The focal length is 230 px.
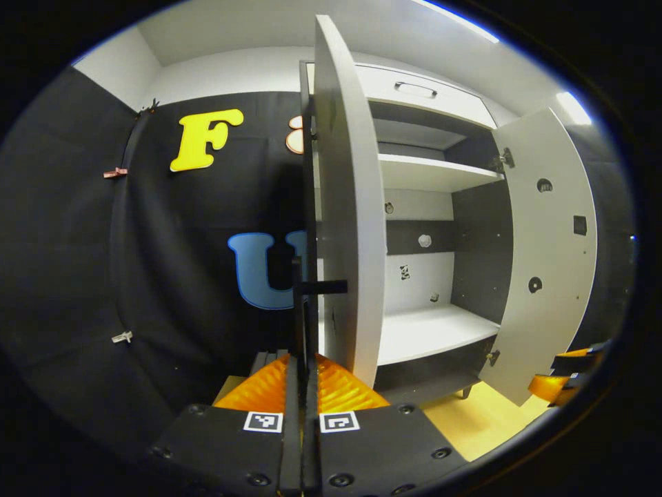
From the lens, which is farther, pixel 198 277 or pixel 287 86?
pixel 287 86

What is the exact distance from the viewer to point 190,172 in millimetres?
583

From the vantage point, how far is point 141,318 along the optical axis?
1.622 feet

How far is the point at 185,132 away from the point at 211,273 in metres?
0.594

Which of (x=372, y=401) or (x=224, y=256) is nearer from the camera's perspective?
(x=372, y=401)

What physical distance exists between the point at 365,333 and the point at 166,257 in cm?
67.1

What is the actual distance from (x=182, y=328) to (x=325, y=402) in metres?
0.713

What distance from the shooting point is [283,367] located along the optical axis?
0.353 ft

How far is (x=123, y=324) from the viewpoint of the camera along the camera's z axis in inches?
17.81

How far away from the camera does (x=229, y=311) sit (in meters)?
0.608

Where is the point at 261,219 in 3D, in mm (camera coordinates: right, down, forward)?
(-214, -101, 648)

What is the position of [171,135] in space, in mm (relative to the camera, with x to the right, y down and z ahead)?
(-562, -480, 546)

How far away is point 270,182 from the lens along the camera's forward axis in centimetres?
65.3

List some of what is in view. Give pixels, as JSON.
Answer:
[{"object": "dark bar handle", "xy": [322, 287]}]

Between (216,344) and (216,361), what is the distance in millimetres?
85

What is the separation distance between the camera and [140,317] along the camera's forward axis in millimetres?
493

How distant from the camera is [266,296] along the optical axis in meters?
0.652
